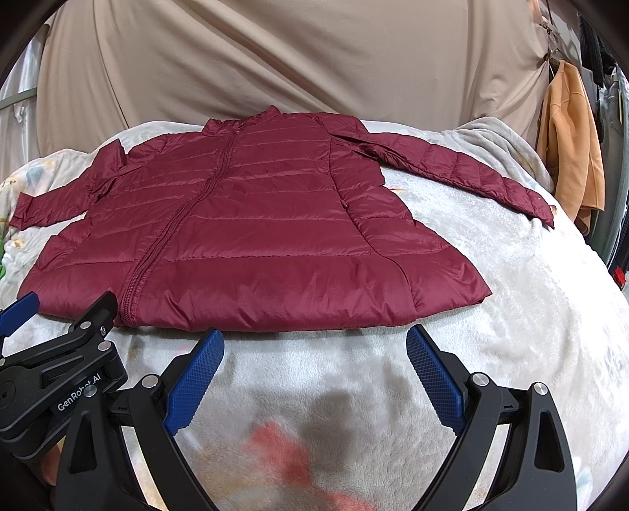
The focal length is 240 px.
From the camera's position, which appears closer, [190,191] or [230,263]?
[230,263]

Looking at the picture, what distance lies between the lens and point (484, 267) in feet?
0.656

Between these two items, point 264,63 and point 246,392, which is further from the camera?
point 264,63

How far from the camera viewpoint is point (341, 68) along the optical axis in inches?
17.17

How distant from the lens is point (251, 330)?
12.9 centimetres

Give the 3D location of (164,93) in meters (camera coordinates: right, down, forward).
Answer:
(-0.371, -0.421, 0.420)

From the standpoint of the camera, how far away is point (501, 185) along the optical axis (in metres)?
0.322

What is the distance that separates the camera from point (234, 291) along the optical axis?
126mm

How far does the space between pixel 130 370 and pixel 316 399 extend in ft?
0.412

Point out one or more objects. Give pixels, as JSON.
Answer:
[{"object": "blanket", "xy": [530, 314]}, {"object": "orange garment", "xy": [569, 145]}]

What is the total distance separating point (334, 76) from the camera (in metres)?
0.452

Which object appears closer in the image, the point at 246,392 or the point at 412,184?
the point at 246,392

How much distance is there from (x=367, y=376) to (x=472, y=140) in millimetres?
649

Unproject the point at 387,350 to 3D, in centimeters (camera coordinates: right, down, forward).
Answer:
(4.8, 5.8, 14.2)

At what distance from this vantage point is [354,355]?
14.1 centimetres

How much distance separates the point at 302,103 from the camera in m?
0.507

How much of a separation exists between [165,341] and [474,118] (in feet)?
2.598

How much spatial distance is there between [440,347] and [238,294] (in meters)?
0.133
